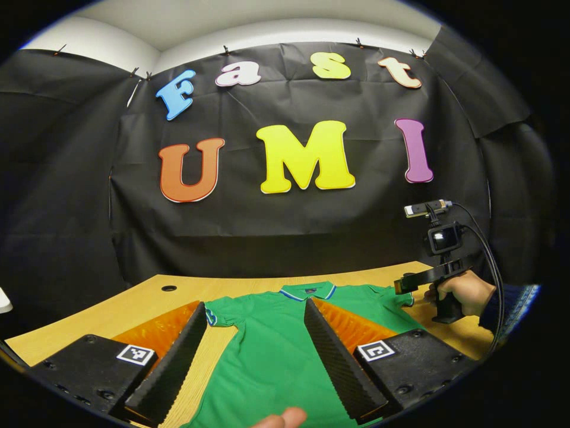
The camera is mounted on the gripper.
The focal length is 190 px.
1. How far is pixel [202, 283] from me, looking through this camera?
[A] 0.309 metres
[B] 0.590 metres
B
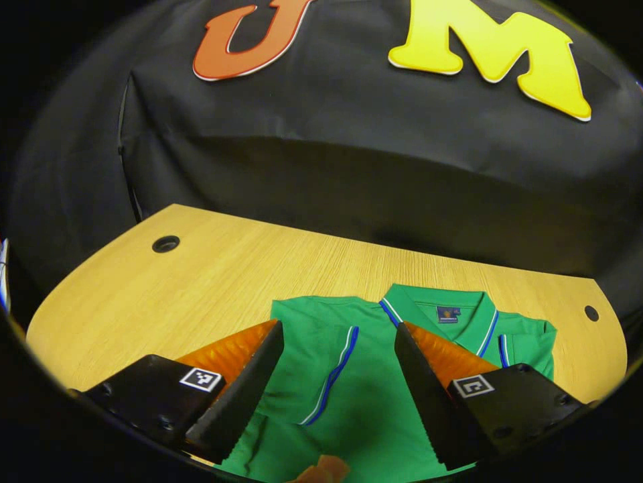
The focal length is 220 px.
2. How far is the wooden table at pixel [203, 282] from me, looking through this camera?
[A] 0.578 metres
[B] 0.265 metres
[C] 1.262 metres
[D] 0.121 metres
B
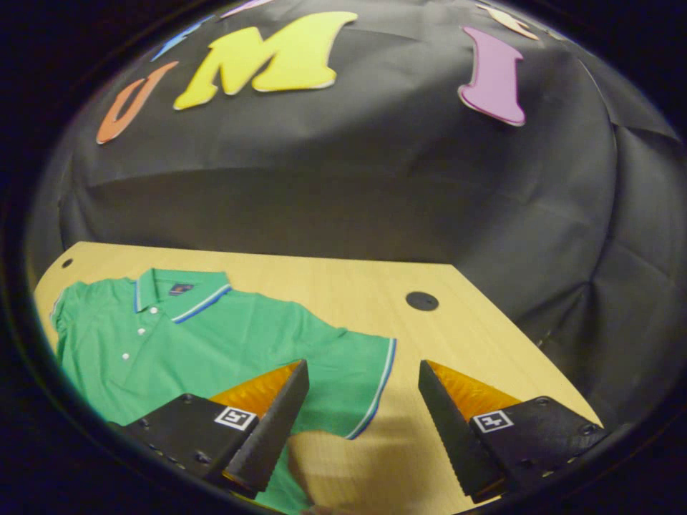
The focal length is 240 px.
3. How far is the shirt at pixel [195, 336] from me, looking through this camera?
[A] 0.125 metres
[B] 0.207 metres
B
